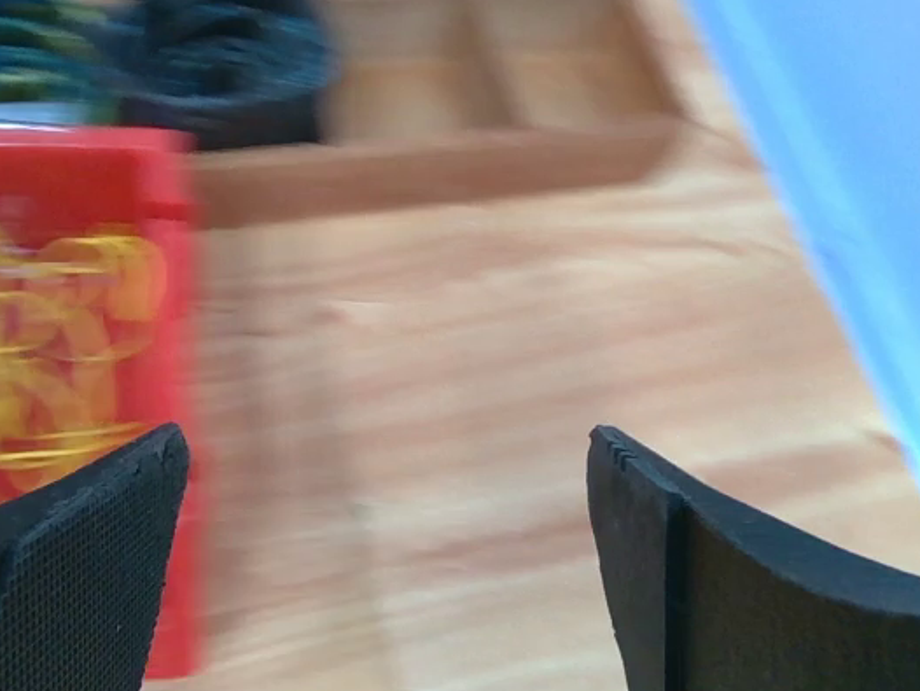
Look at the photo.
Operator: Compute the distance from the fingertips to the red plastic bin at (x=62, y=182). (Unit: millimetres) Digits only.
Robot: 185
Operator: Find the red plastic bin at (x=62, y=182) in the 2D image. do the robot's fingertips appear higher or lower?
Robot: lower
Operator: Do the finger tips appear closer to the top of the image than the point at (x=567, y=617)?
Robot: yes
